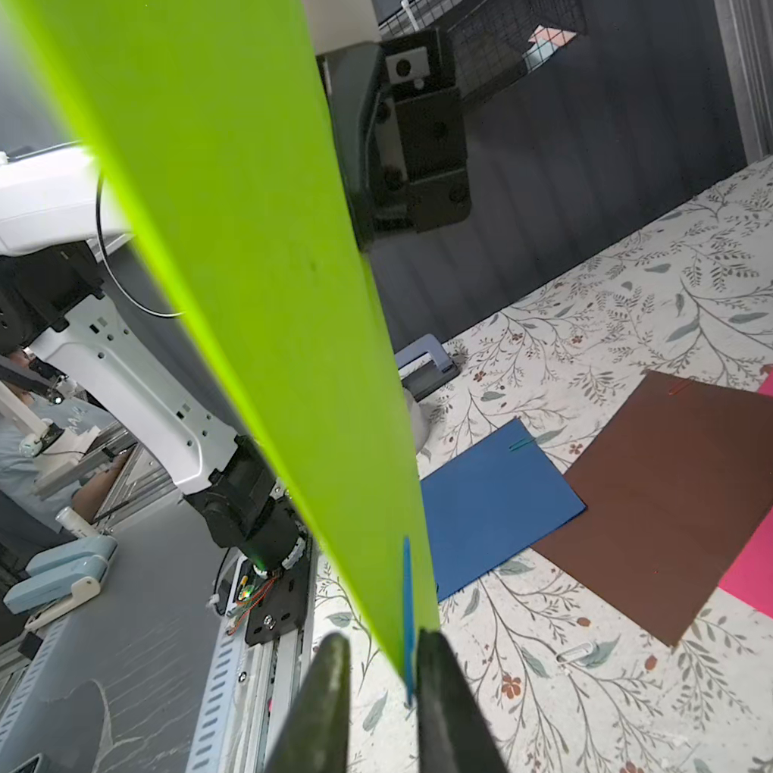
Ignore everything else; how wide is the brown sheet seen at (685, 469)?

Close to 5.6 inches.

